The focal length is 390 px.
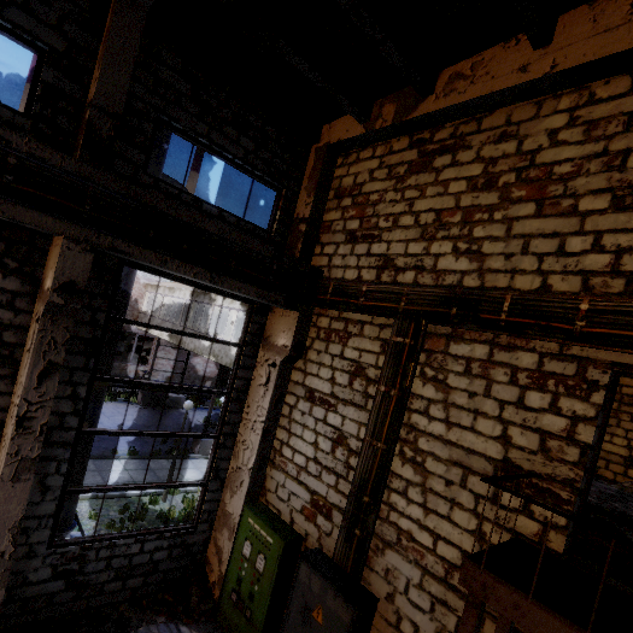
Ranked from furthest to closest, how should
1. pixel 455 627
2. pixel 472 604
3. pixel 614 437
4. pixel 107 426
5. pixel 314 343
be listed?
pixel 107 426
pixel 614 437
pixel 314 343
pixel 455 627
pixel 472 604

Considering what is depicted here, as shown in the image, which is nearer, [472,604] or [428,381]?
[472,604]

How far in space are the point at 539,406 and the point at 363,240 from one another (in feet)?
13.8

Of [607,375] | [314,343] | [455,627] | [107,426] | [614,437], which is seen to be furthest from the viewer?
[107,426]

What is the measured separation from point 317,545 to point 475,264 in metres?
5.44

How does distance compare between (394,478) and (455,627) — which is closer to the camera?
(455,627)

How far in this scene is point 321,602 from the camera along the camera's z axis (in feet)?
18.8

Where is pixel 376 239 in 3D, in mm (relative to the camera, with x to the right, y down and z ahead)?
(1104, -1420, 7456)

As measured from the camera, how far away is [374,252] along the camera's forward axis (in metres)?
7.42

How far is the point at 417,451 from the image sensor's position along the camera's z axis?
5.85 metres

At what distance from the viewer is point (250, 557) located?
7.01 metres

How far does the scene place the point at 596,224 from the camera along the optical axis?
5.04m

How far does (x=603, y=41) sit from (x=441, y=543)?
6.65 metres

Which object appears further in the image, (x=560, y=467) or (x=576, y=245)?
(x=576, y=245)

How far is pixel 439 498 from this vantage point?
5453mm

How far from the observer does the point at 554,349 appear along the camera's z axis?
499 centimetres

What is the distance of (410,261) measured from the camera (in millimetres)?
6804

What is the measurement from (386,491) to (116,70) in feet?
24.6

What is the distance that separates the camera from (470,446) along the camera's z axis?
5.35m

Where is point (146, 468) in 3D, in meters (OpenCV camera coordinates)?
(-6.68, 5.97, 14.31)

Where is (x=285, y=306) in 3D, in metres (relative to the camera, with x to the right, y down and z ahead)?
(-0.64, -0.17, 7.66)

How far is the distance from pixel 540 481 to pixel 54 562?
769cm

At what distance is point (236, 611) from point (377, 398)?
196 inches
